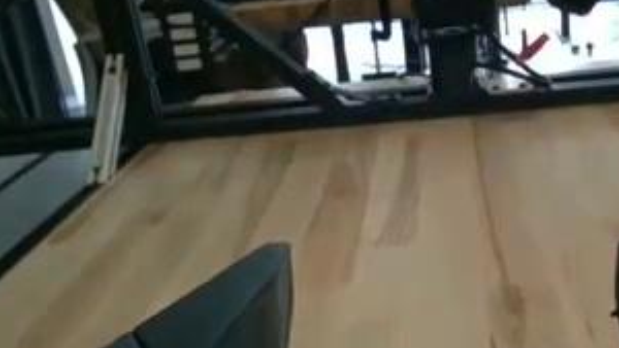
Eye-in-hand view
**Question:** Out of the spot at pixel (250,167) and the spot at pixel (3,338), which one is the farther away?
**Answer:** the spot at pixel (250,167)

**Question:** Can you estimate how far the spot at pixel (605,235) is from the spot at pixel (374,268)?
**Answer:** 15.9 centimeters

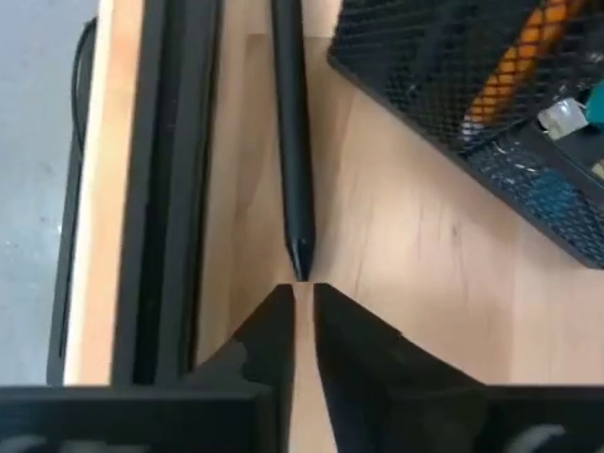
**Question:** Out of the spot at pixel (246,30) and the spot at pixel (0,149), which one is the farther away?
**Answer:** the spot at pixel (0,149)

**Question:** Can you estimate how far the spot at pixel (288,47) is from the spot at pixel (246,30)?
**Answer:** 2.2 centimeters

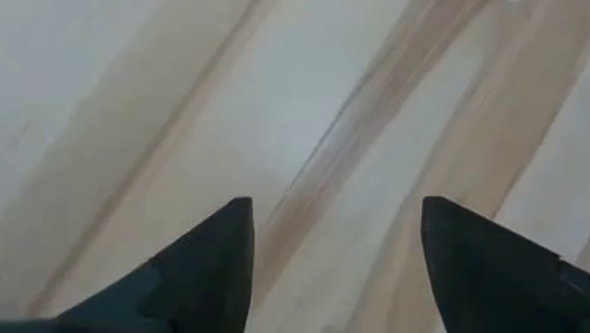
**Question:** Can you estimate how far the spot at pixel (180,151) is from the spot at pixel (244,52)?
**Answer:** 4.7 centimeters

